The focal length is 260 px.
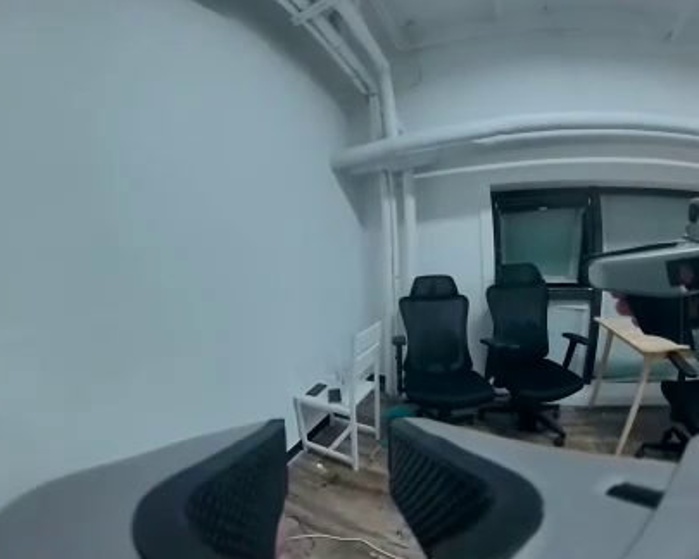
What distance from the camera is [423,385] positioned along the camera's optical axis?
1494 millimetres

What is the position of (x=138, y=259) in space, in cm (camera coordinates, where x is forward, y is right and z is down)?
(79.5, -77.3, -8.4)

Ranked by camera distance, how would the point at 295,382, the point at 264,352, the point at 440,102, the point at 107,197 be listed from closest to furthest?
the point at 107,197, the point at 264,352, the point at 295,382, the point at 440,102

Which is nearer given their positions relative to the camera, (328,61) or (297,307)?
(297,307)

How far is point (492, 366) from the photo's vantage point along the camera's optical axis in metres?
1.526

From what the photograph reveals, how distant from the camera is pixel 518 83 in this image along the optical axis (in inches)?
65.87

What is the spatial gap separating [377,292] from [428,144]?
1.366m

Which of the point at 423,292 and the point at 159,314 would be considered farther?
the point at 423,292

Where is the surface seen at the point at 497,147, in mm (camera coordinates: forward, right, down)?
(1623, 1056, -951)

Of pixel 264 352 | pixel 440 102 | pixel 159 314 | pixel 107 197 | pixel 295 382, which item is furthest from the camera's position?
pixel 440 102

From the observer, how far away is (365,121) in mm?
2271

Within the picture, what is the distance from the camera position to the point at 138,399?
74.3 centimetres

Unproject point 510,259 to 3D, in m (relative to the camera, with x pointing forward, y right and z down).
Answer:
(2.320, 1.564, -0.209)

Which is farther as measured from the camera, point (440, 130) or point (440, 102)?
point (440, 102)

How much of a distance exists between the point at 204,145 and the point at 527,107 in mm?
2321

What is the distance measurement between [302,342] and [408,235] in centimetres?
123.5

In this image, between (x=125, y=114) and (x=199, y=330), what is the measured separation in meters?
0.931

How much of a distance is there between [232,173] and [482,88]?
211.0cm

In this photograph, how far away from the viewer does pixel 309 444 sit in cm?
152.2

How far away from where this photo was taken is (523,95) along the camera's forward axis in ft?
5.483

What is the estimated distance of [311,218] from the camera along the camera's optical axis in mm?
1768

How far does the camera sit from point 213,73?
3.385 feet

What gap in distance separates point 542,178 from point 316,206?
1892 millimetres
